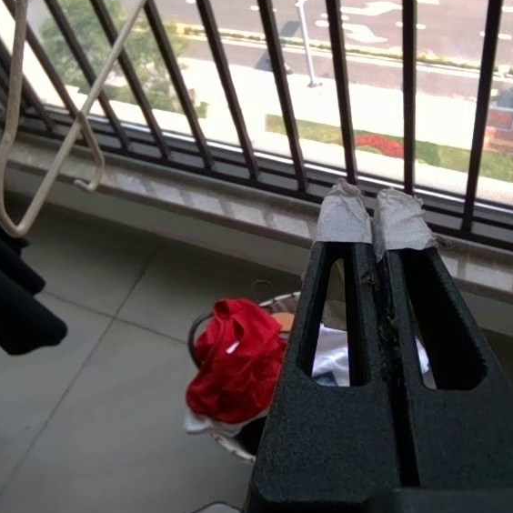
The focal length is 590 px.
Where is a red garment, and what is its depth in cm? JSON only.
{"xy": [233, 384], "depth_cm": 102.4}
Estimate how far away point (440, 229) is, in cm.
124.9
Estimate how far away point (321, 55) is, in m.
1.065
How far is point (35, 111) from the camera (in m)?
1.677
